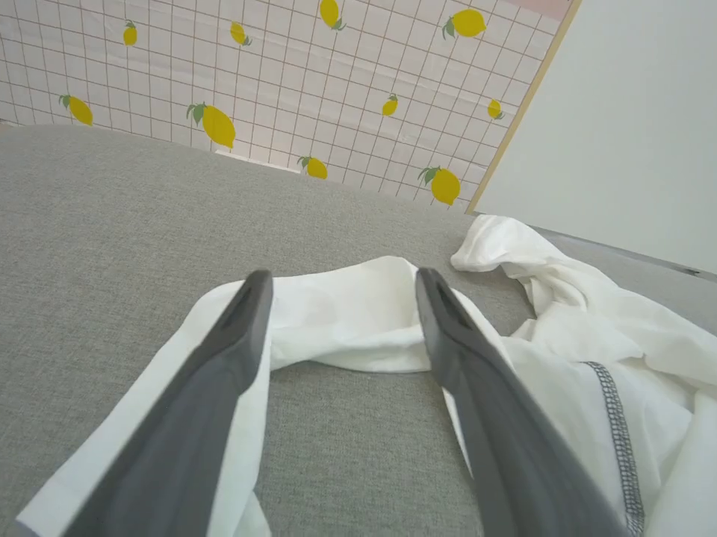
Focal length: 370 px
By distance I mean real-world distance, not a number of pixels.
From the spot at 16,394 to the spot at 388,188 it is 881 mm.
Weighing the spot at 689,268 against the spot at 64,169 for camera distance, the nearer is the spot at 64,169.
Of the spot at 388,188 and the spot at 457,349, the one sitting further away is the spot at 388,188.
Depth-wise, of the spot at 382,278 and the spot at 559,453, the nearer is the spot at 559,453.
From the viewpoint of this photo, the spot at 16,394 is 151 mm away.
